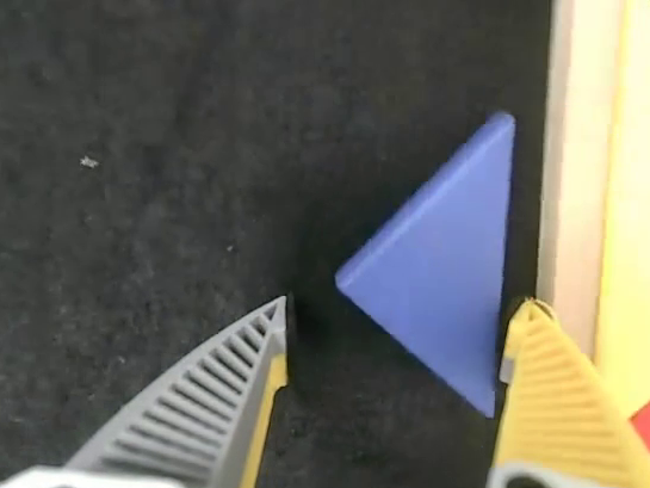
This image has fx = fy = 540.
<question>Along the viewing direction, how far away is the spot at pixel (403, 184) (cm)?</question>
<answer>approximately 11.2 centimetres</answer>
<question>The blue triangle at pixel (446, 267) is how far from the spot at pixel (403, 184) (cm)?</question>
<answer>approximately 1.9 centimetres</answer>
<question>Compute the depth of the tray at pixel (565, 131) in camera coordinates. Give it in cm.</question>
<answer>approximately 10.4 centimetres</answer>
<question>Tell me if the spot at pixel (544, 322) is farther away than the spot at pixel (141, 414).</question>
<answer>yep</answer>
